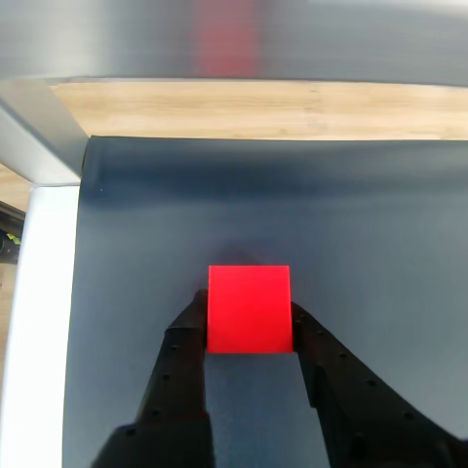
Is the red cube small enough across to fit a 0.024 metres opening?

no

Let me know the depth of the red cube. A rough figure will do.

Roughly 0.10 metres from the viewpoint.

